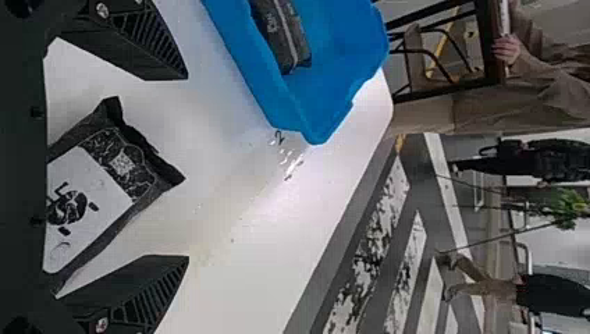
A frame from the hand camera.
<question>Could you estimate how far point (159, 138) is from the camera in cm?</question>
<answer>28.2</answer>
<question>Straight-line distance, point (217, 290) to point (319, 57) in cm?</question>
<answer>39.8</answer>
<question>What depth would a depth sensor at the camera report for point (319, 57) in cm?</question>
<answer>52.3</answer>
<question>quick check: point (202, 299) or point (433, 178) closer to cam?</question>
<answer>point (202, 299)</answer>
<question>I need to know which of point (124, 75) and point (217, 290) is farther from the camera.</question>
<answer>point (217, 290)</answer>
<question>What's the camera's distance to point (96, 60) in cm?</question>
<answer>24.7</answer>
